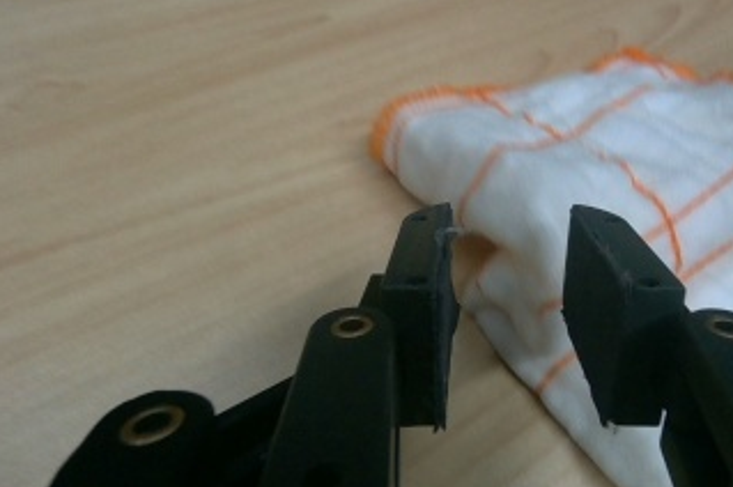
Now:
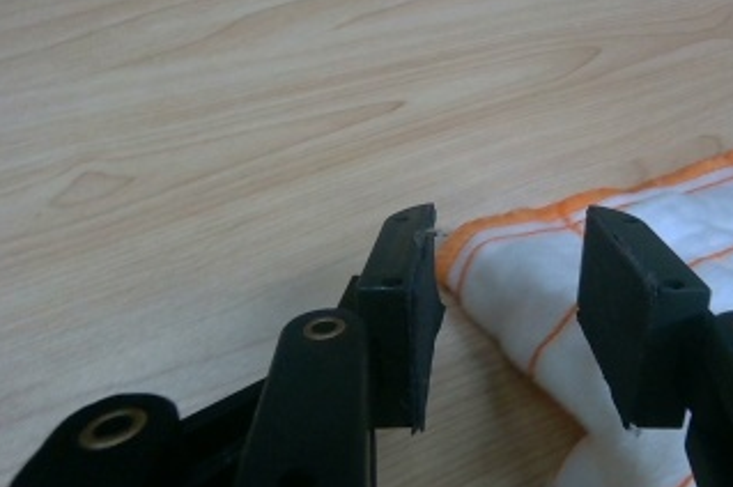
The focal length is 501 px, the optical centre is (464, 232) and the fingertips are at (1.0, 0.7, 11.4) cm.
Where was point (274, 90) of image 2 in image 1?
[208, 11]
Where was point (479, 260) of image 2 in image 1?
[406, 134]
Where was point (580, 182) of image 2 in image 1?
[491, 69]
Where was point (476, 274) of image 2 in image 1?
[405, 146]
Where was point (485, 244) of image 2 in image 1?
[411, 119]
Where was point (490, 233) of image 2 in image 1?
[414, 107]
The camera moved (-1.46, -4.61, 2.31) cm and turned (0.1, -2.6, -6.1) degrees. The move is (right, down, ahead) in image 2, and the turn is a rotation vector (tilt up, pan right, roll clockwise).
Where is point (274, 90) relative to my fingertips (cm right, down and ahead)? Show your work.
Same point in image 1: (208, 11)
Lens distortion: small
Without the rotation = (208, 11) rotated by (-0.1, 2.6, 6.1) degrees = (260, -8)
Shift in y = -8 - 90 = -98 px
Pixels from centre = -8 - 232 = -240 px
Depth = (focal length * move down - pixels from centre * move ahead) / shift = (501 * (-4.61) - (-240) * 2.31) / (-98) = (-2309.61 - (-554.4)) / (-98) = -1755.21 / (-98) = 17.9 cm
Right of the camera = (x - centre x) * depth / focal length = (274 - 464) * 17.9 / 501 = -6.8 cm
Down from the camera = (y - centre y) * depth / focal length = (90 - 232) * 17.9 / 501 = -5.1 cm
From the fingertips = (right, down, depth) - fingertips = (-6.8, -5.1, 17.9) - (1.0, 0.7, 11.4) = (-7.8, -5.8, 6.5) cm
Is that point where the fingertips would close? no
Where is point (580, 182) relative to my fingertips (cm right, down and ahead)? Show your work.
Same point in image 1: (491, 69)
Lens distortion: small
Without the rotation = (491, 69) rotated by (-0.1, 2.6, 6.1) degrees = (531, 74)
Shift in y = 74 - 182 = -108 px
Pixels from centre = 74 - 232 = -158 px
Depth = (focal length * move down - pixels from centre * move ahead) / shift = (501 * (-4.61) - (-158) * 2.31) / (-108) = (-2309.61 - (-364.98)) / (-108) = -1944.63 / (-108) = 18.0 cm
Right of the camera = (x - centre x) * depth / focal length = (580 - 464) * 18.0 / 501 = 4.2 cm
Down from the camera = (y - centre y) * depth / focal length = (182 - 232) * 18.0 / 501 = -1.8 cm
From the fingertips = (right, down, depth) - fingertips = (4.2, -1.8, 18.0) - (1.0, 0.7, 11.4) = (3.2, -2.5, 6.6) cm
Is that point where the fingertips would close? no
